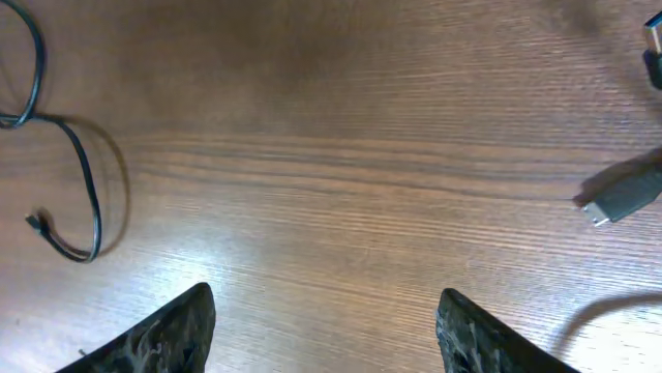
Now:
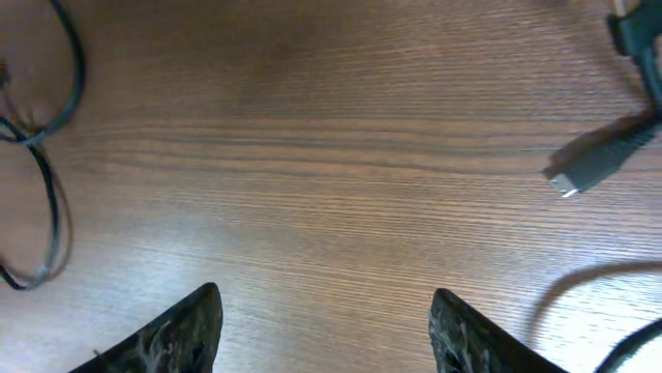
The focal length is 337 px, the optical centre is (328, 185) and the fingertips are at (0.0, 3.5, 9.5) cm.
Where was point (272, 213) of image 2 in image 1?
[298, 228]
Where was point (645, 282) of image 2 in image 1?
out of view
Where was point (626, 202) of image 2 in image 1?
[660, 234]
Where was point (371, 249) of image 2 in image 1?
[396, 268]
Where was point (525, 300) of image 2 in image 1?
[552, 328]
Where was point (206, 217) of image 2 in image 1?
[233, 229]
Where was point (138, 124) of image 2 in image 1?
[171, 137]
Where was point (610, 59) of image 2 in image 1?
[644, 90]
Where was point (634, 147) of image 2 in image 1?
out of view
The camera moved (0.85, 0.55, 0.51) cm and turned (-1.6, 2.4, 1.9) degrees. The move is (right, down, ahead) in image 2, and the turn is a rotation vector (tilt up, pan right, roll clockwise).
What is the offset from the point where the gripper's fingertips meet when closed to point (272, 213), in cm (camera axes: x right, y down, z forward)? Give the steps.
Same point in image 1: (298, 228)
Lens distortion: small
Corrected for the turn = (298, 228) rotated by (1.6, -2.4, -1.9) degrees = (285, 220)
Shift in x = 285 - 272 = 13 px
Pixels from centre = 285 - 328 = -43 px
Depth = (focal length * move right - pixels from centre * move ahead) / shift = (337 * 0.85 - (-43) * 0.51) / 13 = (286.45 - (-21.93)) / 13 = 308.38 / 13 = 23.7 cm
Right of the camera = (x - centre x) * depth / focal length = (272 - 328) * 23.7 / 337 = -3.9 cm
Down from the camera = (y - centre y) * depth / focal length = (213 - 185) * 23.7 / 337 = 2.0 cm
From the fingertips = (right, down, depth) - fingertips = (-3.9, 2.0, 23.7) - (0.0, 3.5, 9.5) = (-3.9, -1.5, 14.2) cm
Would closing now pinch that exact spot? no
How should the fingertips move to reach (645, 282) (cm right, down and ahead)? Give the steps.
Same point in image 1: out of view, so can't triangulate
Depth by eye: about 16.8 cm
Right of the camera: about 16.0 cm
Down from the camera: about 4.9 cm
From the fingertips = (right, down, depth) - fingertips = (16.0, 4.9, 16.8) - (0.0, 3.5, 9.5) = (16.0, 1.4, 7.3) cm
Would closing now pinch that exact spot? no
